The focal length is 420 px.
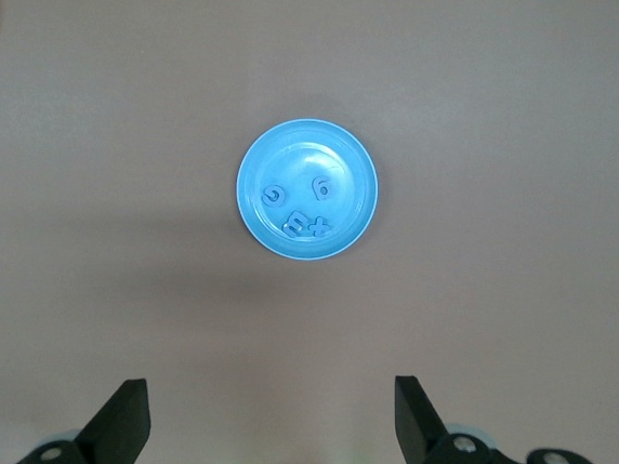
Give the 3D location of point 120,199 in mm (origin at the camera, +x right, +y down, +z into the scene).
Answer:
(-282, -49, 617)

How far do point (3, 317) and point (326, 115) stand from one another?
598mm

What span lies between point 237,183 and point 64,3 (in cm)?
34.8

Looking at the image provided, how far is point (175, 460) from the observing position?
691 millimetres

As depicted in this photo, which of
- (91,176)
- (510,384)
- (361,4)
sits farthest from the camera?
(510,384)

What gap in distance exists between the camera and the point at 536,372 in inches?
25.66

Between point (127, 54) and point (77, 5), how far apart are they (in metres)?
0.093

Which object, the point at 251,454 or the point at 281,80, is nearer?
the point at 281,80

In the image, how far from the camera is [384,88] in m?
0.583

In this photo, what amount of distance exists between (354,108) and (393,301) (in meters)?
0.289

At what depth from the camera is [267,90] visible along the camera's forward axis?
58.6 centimetres

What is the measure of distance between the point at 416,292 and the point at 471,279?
0.083 metres

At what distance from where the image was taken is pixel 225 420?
2.218ft

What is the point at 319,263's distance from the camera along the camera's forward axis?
2.060ft

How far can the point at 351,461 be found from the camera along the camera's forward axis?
68.5cm

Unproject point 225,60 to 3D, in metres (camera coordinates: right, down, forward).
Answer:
(-0.117, -0.240, 0.580)

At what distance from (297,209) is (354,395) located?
1.018 feet

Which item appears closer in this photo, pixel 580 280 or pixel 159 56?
pixel 159 56

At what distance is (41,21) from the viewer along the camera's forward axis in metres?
0.574

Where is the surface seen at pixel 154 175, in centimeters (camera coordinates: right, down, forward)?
(-22.9, -8.3, 61.0)

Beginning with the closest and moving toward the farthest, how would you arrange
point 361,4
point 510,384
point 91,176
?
point 361,4 < point 91,176 < point 510,384

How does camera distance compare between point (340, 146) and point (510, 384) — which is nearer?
point (340, 146)

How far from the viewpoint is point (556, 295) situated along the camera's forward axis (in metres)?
0.630
